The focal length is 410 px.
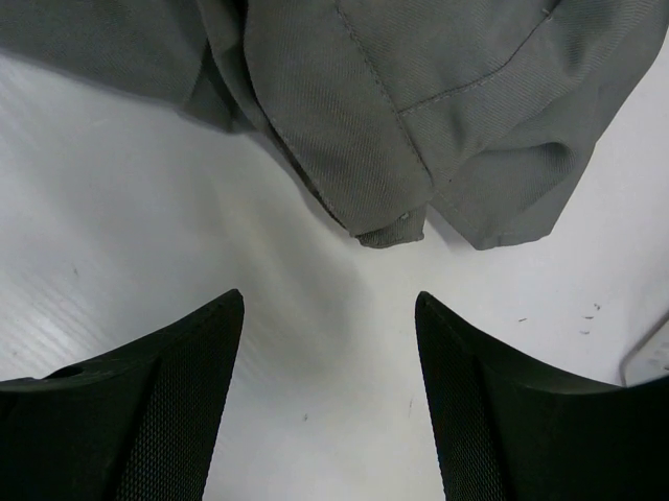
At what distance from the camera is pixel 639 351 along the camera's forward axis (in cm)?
37.3

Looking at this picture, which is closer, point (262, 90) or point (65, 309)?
point (262, 90)

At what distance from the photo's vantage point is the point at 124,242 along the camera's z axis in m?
0.153

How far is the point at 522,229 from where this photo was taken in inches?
8.43

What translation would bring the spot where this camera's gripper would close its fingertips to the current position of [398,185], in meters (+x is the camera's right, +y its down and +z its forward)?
(0.028, -0.044, 0.016)

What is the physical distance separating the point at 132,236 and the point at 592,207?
282mm

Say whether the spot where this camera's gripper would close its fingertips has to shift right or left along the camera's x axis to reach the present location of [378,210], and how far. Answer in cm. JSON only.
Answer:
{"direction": "right", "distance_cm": 2.0}

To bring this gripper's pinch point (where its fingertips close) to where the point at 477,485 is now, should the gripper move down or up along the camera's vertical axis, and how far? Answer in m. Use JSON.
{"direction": "down", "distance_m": 0.028}

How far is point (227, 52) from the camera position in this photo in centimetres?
11.9

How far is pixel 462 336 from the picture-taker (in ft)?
0.324

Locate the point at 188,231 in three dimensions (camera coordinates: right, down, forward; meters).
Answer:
(-0.062, -0.007, 0.162)

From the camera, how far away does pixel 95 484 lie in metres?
0.067

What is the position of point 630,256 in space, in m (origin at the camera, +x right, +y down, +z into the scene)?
(0.229, 0.007, 0.324)

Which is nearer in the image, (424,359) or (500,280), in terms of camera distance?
(424,359)

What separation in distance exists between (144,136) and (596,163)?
0.268m

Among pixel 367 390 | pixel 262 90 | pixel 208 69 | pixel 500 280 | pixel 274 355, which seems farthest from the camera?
pixel 500 280

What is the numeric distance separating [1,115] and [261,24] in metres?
0.087

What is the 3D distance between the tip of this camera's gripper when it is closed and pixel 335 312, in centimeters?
6.0

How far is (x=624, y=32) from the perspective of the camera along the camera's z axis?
0.145 metres

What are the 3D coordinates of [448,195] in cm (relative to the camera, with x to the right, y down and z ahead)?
(4.9, -2.4, 19.0)

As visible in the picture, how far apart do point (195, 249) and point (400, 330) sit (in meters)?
0.122

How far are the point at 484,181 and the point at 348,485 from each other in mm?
200

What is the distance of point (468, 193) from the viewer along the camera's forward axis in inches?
7.44

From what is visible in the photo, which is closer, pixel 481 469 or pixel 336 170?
pixel 481 469

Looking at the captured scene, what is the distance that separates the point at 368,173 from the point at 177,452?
11.2 centimetres

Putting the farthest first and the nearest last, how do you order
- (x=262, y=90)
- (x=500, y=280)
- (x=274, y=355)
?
(x=500, y=280), (x=274, y=355), (x=262, y=90)

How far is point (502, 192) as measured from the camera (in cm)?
19.0
